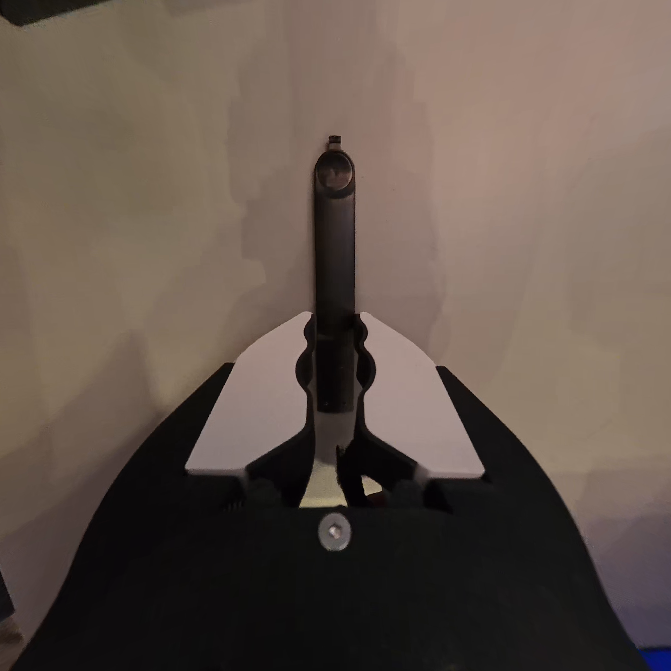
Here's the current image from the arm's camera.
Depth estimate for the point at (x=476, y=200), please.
By my estimate, the point at (x=476, y=200) is 0.136 m from the camera.
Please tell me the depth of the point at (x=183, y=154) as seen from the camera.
Along the camera's viewing axis, the point at (x=183, y=154) is 0.136 m out.
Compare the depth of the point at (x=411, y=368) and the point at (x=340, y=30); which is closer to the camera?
In the depth comparison of the point at (x=411, y=368) and the point at (x=340, y=30), the closer one is the point at (x=411, y=368).
